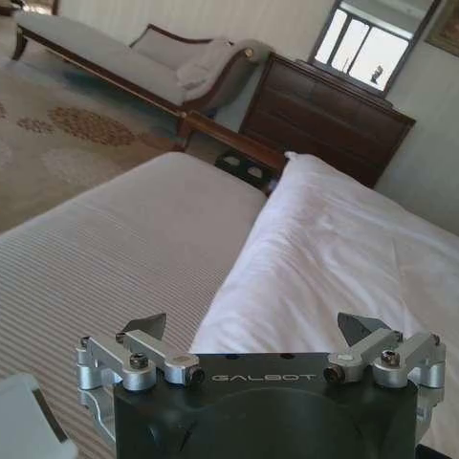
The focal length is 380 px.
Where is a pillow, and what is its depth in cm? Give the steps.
Location: (193, 74)
Edge pixels: (179, 84), (229, 43)
Apparent size = √((229 − 179)² + (84 − 43)²) = 65 px
Actual size ≈ 52.5 cm
Depth = focal length × actual size / apparent size = 380 × 52.5 / 65 = 306.9 cm
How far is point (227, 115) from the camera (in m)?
3.41
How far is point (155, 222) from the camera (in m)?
1.01
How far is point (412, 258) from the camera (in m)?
1.01
